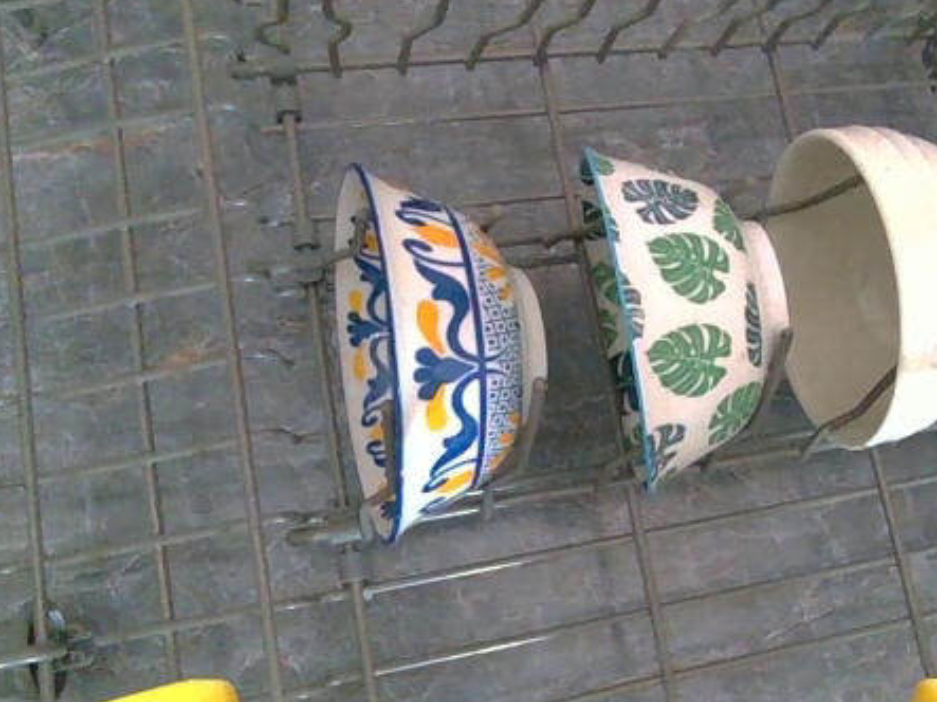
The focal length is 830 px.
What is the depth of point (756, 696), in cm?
35.1
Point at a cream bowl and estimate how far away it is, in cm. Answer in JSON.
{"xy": [895, 246], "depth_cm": 24.6}
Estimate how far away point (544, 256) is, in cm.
37.2
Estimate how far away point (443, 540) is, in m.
0.340
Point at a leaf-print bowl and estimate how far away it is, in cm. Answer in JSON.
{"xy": [688, 290], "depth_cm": 24.1}
